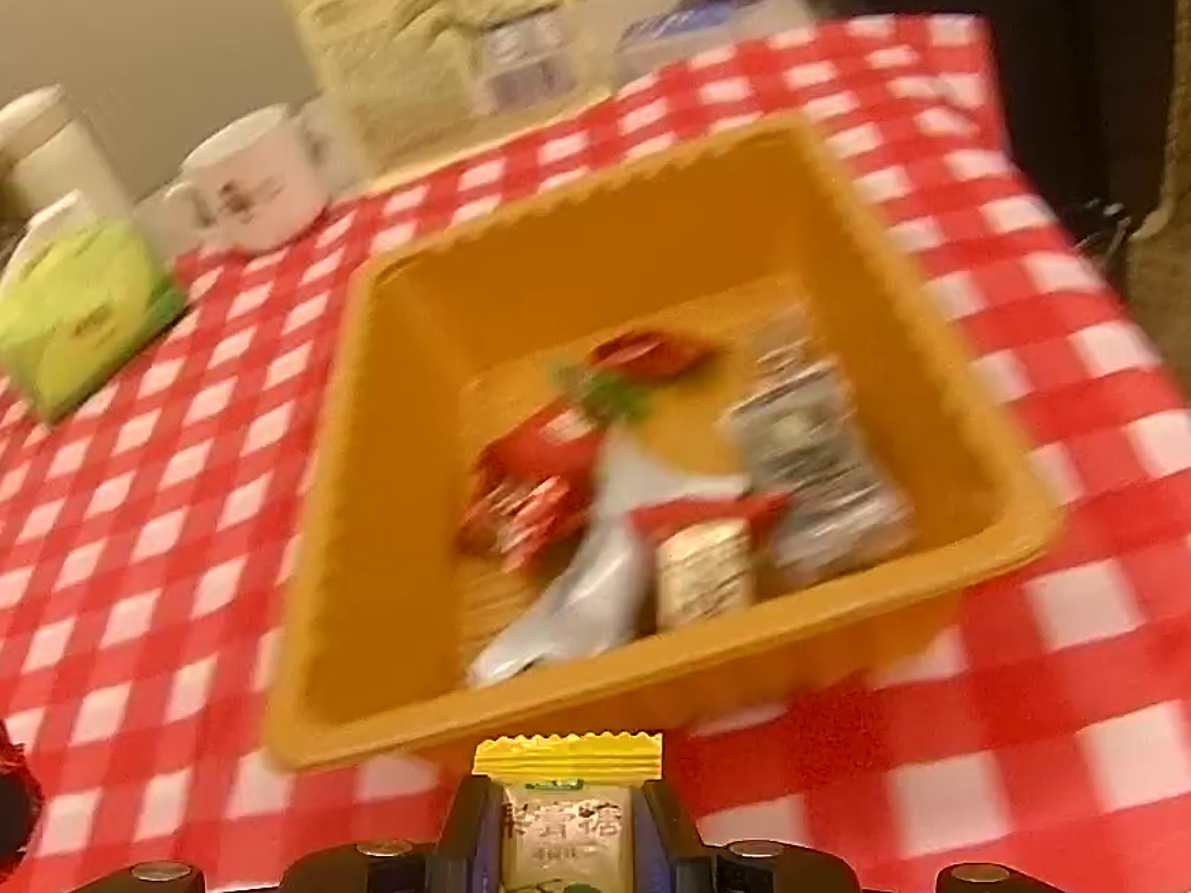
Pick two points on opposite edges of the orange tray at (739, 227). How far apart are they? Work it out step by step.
Real size ≈ 21.6 cm
Edges: (296, 572), (962, 343)
Size in pixels = √((962 − 296)² + (572 − 343)²) = 704 px
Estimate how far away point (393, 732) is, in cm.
26.1
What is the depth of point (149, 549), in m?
0.490
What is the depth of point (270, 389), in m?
0.549
